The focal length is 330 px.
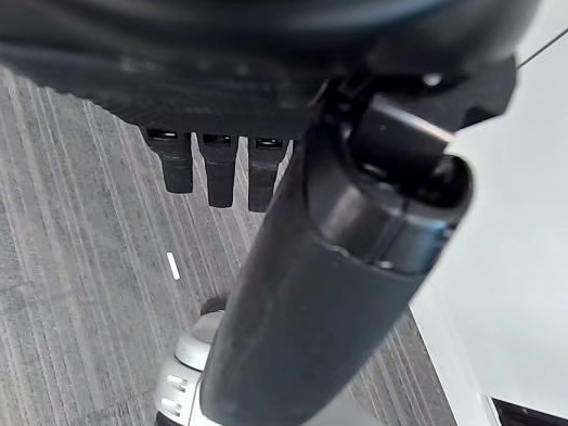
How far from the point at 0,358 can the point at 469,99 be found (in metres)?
0.712

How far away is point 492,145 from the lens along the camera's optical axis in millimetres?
411

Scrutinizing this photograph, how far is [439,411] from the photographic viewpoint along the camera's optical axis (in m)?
0.608

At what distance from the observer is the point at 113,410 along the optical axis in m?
0.523

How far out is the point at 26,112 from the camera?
23.67 inches

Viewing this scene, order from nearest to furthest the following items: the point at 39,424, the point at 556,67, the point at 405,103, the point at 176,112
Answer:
the point at 405,103, the point at 176,112, the point at 556,67, the point at 39,424

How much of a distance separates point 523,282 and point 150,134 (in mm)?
489

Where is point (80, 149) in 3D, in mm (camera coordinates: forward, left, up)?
(611, 386, 121)

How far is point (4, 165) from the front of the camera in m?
0.575

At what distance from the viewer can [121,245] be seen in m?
0.591

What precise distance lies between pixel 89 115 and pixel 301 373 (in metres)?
0.704

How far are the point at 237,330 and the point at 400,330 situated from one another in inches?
24.40

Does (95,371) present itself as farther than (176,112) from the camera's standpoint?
Yes

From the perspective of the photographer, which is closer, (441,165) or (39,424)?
(441,165)

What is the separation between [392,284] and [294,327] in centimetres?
2.4

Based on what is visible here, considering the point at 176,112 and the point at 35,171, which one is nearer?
the point at 176,112

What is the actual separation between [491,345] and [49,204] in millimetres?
777

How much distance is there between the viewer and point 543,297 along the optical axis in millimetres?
409

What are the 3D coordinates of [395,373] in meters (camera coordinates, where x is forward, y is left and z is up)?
(0.607, -0.202, -0.294)

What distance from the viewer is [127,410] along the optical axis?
527 mm

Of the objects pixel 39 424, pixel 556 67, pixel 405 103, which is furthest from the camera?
pixel 39 424

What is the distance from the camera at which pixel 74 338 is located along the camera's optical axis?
537 mm

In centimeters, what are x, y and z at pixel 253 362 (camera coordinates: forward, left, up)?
(8.7, 0.8, -4.0)
